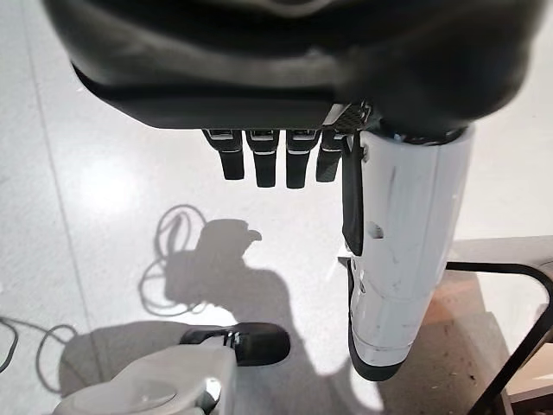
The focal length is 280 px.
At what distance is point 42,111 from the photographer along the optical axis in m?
0.534

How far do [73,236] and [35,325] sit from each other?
14.1 centimetres

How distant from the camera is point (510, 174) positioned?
695mm

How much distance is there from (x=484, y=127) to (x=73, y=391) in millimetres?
1005

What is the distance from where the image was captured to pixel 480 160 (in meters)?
0.688

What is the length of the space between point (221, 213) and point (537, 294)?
717 mm

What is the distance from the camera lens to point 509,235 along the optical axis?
64.8cm

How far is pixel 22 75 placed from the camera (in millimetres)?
547

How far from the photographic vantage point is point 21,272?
44.0 centimetres

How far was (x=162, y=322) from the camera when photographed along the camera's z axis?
45.9 centimetres

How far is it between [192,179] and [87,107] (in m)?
0.255

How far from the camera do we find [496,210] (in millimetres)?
657

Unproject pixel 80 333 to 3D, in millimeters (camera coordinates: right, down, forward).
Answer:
(-314, 201, 432)

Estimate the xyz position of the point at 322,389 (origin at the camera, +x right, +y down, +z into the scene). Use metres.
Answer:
(0.067, 0.317, 0.475)

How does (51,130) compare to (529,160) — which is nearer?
(51,130)

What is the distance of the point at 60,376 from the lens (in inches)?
16.17

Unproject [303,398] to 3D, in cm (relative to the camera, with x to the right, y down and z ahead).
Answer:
(3.4, 32.5, 46.6)

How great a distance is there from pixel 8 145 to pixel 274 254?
20.51 inches

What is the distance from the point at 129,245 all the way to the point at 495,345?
73.2 cm

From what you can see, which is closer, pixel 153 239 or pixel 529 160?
pixel 153 239
